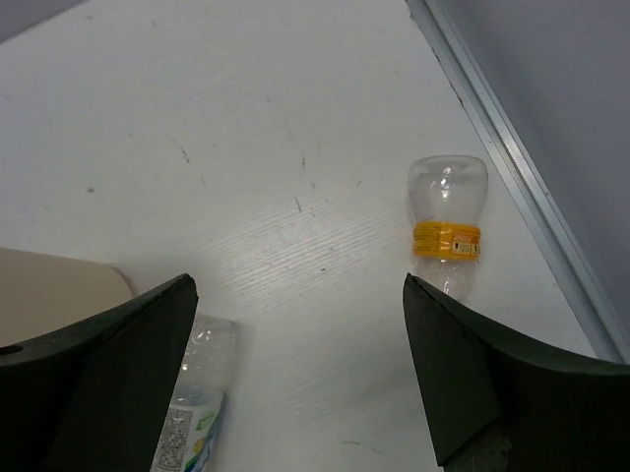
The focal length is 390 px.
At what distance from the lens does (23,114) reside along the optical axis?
0.435 m

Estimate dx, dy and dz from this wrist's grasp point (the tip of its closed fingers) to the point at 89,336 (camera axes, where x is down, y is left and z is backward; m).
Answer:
(0.005, 0.044, 0.064)

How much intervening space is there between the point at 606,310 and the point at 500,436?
0.374m

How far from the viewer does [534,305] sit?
348 millimetres

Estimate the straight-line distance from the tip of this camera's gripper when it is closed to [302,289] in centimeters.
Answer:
22.7

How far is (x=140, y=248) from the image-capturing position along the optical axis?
40.0 cm

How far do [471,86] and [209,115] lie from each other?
27.1 cm

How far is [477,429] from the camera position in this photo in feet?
0.266

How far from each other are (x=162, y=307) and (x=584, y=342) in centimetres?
36.9

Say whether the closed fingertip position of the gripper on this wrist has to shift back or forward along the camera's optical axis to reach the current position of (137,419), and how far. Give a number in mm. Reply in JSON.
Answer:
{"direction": "back", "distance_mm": 48}

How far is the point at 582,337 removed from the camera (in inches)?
13.38

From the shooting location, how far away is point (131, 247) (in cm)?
40.1

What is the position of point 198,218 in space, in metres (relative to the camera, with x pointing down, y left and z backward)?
(-0.024, 0.120, -0.396)

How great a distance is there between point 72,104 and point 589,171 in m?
0.527

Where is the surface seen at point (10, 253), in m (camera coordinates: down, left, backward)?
(0.008, 0.217, -0.271)

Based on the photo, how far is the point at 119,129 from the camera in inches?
16.47

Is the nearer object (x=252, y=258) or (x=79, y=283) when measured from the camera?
(x=79, y=283)

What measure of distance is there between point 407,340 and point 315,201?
15.9 centimetres

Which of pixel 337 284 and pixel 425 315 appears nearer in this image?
pixel 425 315

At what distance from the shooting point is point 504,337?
87mm

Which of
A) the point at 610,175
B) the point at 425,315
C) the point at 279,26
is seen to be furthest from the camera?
the point at 279,26

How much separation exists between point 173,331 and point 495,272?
1.025ft

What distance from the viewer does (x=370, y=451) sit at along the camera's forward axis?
0.350 m

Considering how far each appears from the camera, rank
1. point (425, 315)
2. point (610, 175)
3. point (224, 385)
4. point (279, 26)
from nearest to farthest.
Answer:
point (425, 315)
point (610, 175)
point (224, 385)
point (279, 26)

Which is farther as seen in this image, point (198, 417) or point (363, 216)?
point (363, 216)

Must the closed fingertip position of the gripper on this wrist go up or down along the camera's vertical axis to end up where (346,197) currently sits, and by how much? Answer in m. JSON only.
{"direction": "up", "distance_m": 0.061}

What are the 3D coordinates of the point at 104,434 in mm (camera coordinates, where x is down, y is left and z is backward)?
(43, 47, -86)
